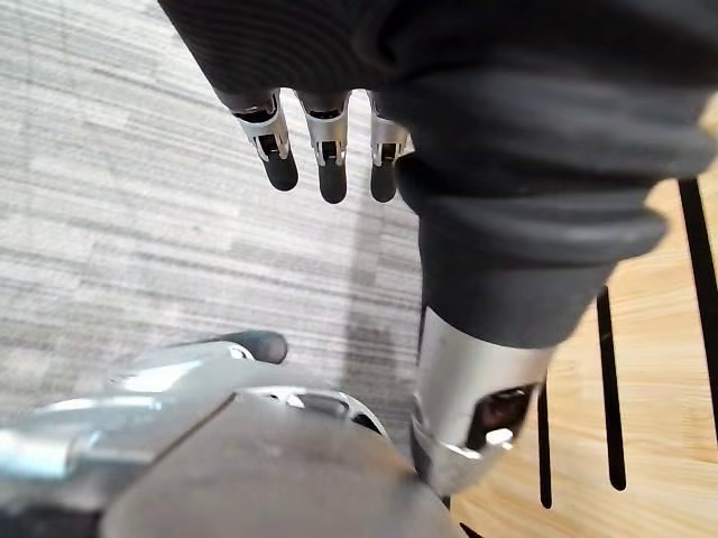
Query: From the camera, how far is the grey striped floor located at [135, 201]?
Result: Roughly 56.0 centimetres.
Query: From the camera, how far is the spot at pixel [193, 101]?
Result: Roughly 61.6 centimetres.
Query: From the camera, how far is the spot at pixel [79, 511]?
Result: Roughly 6.9 centimetres.
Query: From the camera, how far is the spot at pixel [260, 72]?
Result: Roughly 8.8 centimetres.
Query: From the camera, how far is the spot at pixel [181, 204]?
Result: Roughly 58.0 centimetres.
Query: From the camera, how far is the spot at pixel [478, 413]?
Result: Roughly 8.3 centimetres.
